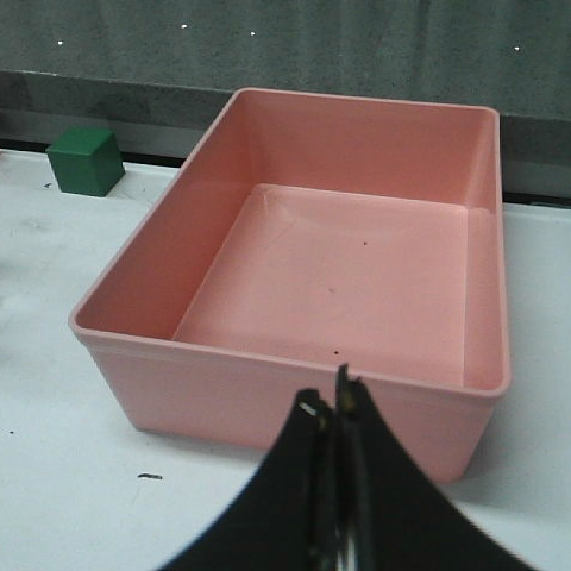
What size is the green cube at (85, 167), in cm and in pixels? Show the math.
Physical size ≈ 6.5 cm
Endpoints: (85, 129), (85, 194)
Size in the image = 194 − 129 = 65 px
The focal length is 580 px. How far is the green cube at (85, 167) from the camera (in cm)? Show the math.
Distance = focal length × physical size ÷ size in the image = 580 × 6.5 ÷ 65 = 58.0 cm
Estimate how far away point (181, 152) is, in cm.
63.2
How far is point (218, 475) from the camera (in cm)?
36.7
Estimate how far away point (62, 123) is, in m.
0.639
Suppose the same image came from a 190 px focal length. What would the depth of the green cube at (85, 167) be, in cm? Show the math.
Distance = focal length × physical size ÷ size in the image = 190 × 6.5 ÷ 65 = 19.0 cm
